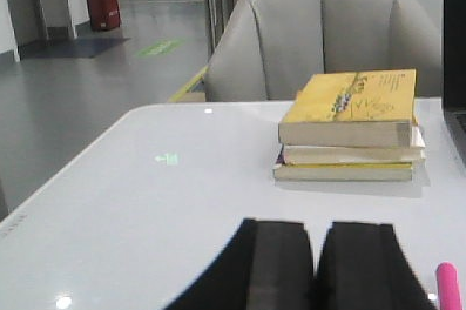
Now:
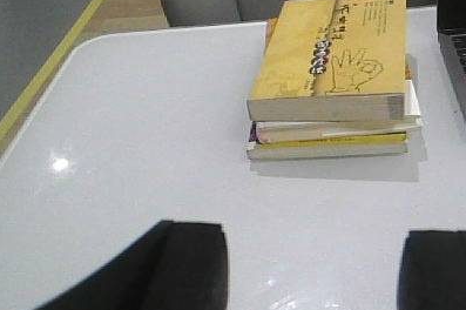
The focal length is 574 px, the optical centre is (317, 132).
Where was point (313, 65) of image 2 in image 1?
[335, 106]
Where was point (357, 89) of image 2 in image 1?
[371, 118]
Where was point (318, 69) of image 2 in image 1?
[339, 109]
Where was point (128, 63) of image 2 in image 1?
[174, 121]
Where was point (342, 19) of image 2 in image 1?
[361, 83]
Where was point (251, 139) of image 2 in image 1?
[278, 162]
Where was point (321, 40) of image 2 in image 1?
[342, 94]
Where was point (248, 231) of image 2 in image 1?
hidden
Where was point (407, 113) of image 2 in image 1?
[413, 144]
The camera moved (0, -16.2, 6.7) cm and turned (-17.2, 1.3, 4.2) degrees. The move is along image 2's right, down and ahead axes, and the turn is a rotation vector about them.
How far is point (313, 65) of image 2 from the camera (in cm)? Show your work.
Same point in image 1: (335, 106)
Lens distortion: small
Without the rotation = (335, 106) rotated by (17.2, -1.3, -4.2) degrees = (314, -75)
Parallax in y = -75 - 65 = -140 px
Pixels from centre = -75 - 132 = -207 px
Depth = (focal length * move down - pixels from centre * move ahead) / parallax = (574 * (-16.2) - (-207) * 6.7) / (-140) = (-9298.8 - (-1386.9)) / (-140) = -7911.9 / (-140) = 56.5 cm
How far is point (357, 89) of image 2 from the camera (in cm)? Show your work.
Same point in image 1: (371, 118)
Lens distortion: small
Without the rotation = (371, 118) rotated by (17.2, -1.3, -4.2) degrees = (353, -65)
Parallax in y = -65 - 89 = -154 px
Pixels from centre = -65 - 132 = -197 px
Depth = (focal length * move down - pixels from centre * move ahead) / parallax = (574 * (-16.2) - (-197) * 6.7) / (-154) = (-9298.8 - (-1319.9)) / (-154) = -7978.9 / (-154) = 51.8 cm
